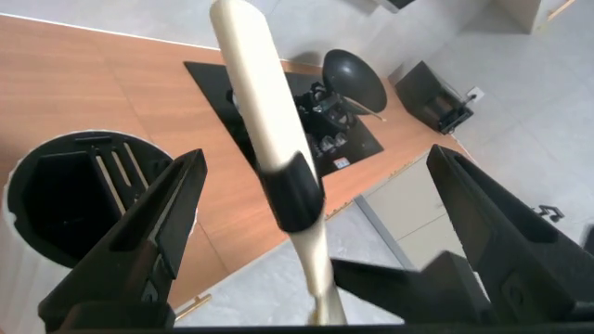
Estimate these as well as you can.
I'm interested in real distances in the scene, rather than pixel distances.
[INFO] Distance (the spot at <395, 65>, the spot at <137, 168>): 185 cm
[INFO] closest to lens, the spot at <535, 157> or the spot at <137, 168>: the spot at <137, 168>
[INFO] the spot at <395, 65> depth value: 184 cm
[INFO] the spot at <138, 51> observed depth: 63 cm
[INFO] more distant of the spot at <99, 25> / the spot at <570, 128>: the spot at <570, 128>
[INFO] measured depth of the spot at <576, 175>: 165 cm
